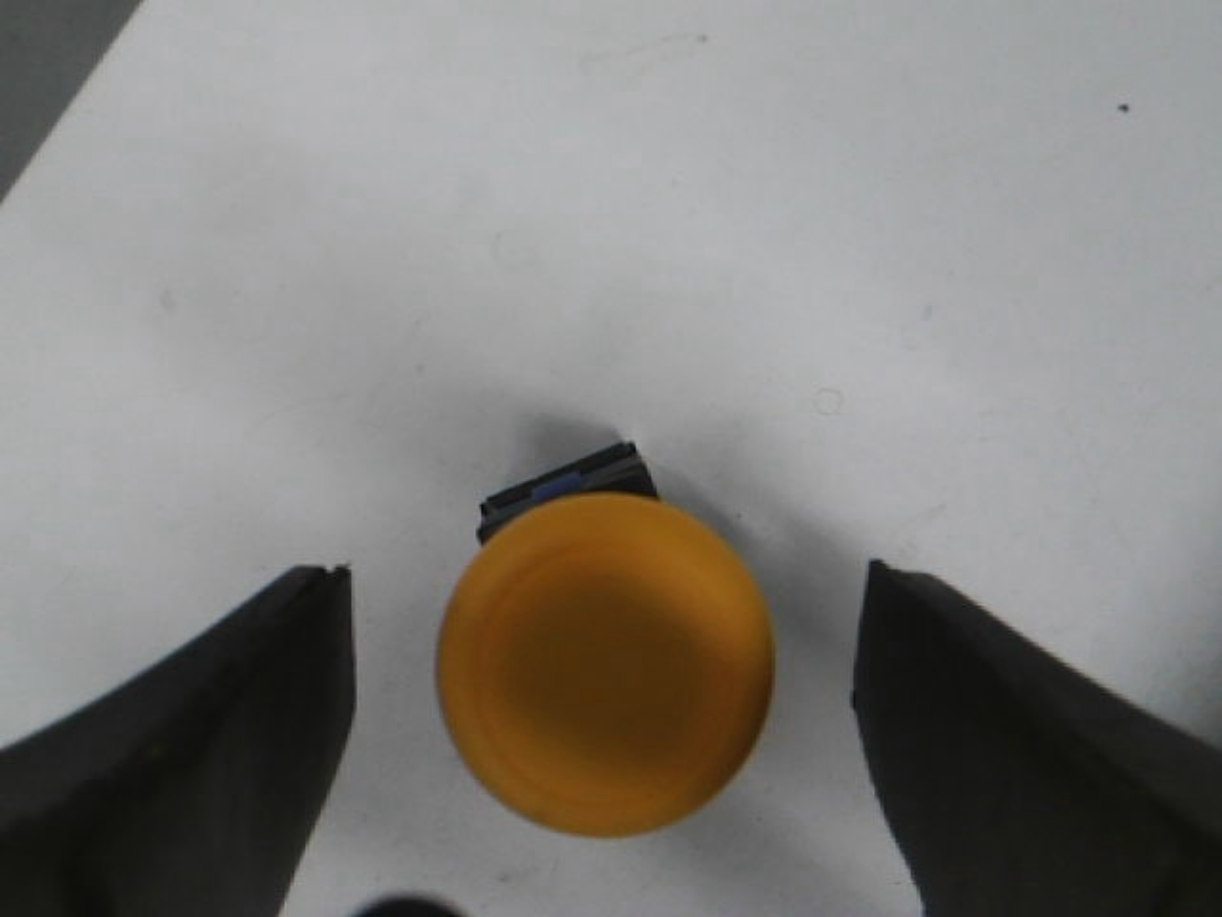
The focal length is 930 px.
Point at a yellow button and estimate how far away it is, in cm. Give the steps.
Location: (604, 654)
Edges: (572, 832), (639, 497)
Size in the image = sqrt((639 - 572)**2 + (832 - 497)**2) = 342 px
Real size ~ 3.8 cm
Distance from the camera = focal length * real size / size in the image = 930 * 3.8 / 342 = 10.3 cm
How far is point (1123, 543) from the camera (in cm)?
18.5
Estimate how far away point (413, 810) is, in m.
0.18
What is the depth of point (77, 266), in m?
0.18
